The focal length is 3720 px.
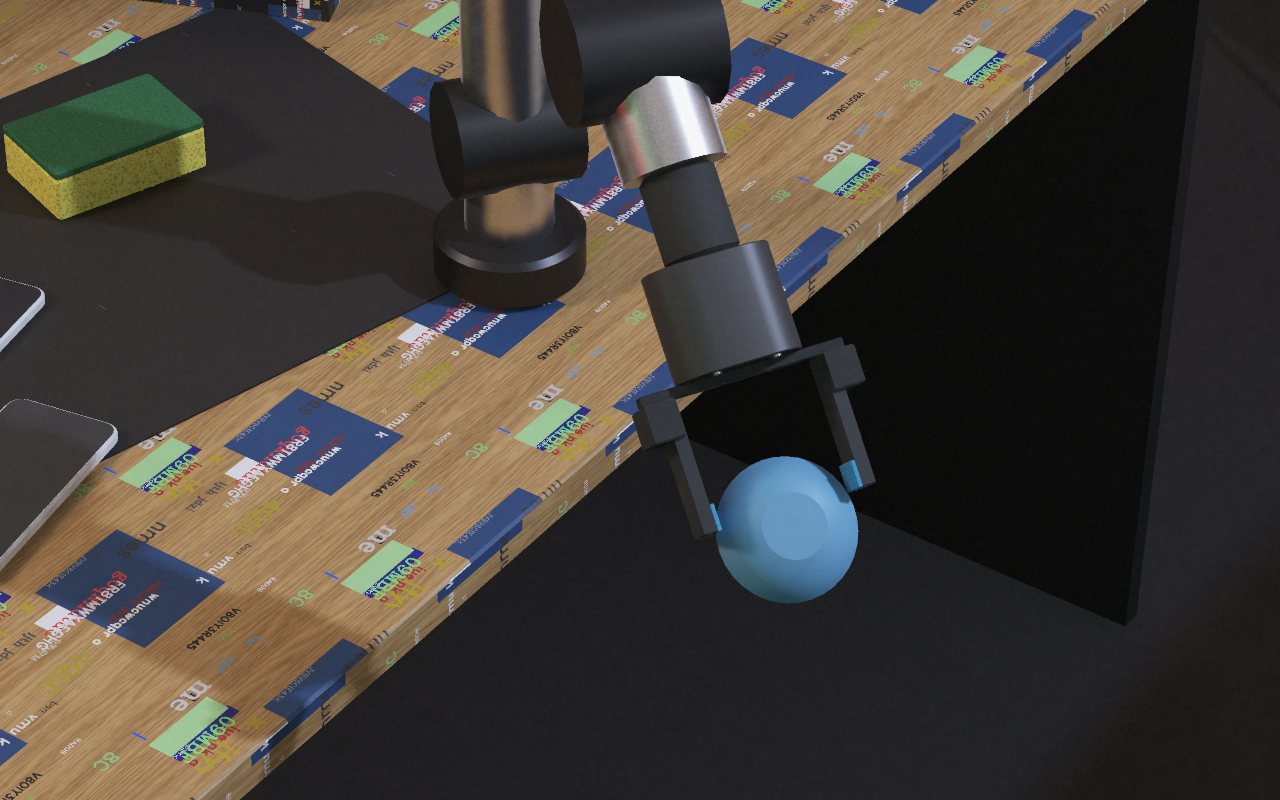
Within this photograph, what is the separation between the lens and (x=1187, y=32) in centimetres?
282.4

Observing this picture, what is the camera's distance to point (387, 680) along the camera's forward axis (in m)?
3.11

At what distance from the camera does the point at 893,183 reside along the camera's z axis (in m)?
2.50

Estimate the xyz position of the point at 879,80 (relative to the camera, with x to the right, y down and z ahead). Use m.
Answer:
(0.167, -0.223, 2.603)

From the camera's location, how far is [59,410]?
89.53 inches

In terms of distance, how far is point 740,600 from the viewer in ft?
10.50

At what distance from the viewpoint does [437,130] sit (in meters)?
2.36

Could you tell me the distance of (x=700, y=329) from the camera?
1.94 metres

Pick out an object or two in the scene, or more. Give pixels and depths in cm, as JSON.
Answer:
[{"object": "sponge", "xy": [104, 146], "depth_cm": 245.3}]

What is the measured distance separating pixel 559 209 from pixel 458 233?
70 mm

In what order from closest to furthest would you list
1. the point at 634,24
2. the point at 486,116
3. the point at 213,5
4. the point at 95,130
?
the point at 634,24, the point at 486,116, the point at 95,130, the point at 213,5

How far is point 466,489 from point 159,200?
37.1 cm

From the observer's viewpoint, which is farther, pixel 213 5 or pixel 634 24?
pixel 213 5

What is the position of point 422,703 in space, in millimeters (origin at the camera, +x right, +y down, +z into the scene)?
(-180, 252, 3090)

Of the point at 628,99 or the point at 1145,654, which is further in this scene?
the point at 1145,654

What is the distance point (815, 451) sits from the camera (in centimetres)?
329.1

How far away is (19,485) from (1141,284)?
1092mm

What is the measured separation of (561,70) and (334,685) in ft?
1.25
